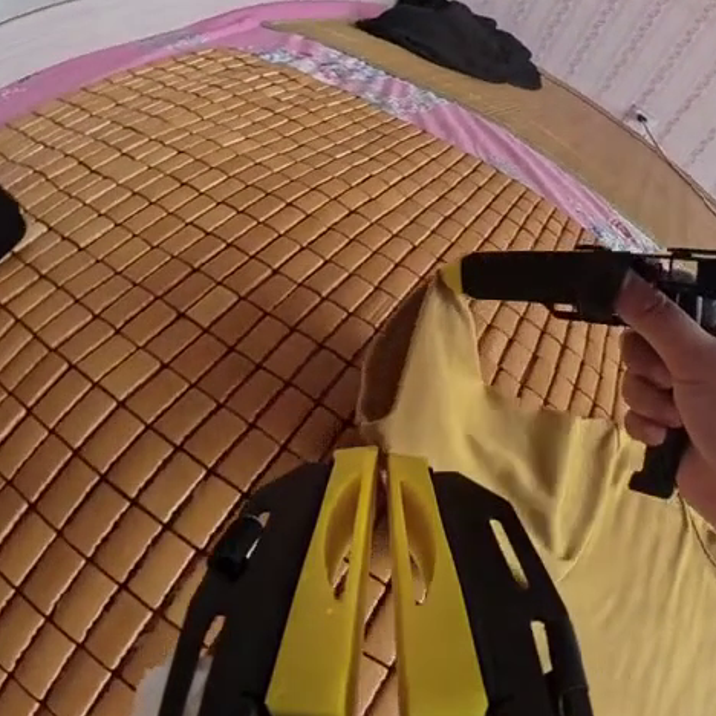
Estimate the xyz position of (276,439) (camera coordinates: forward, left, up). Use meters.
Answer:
(0.256, 0.050, -0.048)

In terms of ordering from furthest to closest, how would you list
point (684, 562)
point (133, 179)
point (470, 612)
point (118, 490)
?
1. point (133, 179)
2. point (684, 562)
3. point (118, 490)
4. point (470, 612)

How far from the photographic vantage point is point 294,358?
295 mm

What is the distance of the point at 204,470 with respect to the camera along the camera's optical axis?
0.23 meters

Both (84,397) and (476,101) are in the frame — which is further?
(476,101)

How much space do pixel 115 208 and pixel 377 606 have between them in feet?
1.24

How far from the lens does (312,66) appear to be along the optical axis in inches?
25.42

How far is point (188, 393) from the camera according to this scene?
260 millimetres

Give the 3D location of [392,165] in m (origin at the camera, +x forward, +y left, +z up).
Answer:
(0.490, -0.037, 0.227)

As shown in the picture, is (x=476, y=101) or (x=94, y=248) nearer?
(x=94, y=248)

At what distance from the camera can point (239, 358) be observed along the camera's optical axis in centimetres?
28.4

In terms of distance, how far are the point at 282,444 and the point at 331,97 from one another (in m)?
0.53

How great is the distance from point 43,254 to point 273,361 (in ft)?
0.71

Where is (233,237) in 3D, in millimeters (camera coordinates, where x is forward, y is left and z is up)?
(351, 103, 102)

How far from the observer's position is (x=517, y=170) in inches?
23.63

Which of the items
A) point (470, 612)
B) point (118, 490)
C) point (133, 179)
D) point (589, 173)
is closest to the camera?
point (470, 612)

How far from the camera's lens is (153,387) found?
0.839ft

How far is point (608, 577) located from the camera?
0.25m

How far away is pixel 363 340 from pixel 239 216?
0.534 feet

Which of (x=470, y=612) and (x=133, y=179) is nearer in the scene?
(x=470, y=612)

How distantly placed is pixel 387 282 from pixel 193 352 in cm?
16.8

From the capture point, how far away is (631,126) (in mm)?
1165

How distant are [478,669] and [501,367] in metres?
0.31
